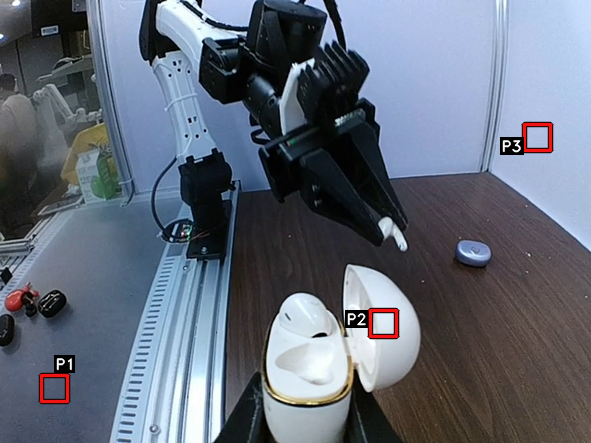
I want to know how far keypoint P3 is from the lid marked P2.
814 millimeters
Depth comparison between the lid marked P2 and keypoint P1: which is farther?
keypoint P1
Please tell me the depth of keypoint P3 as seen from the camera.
605 millimeters
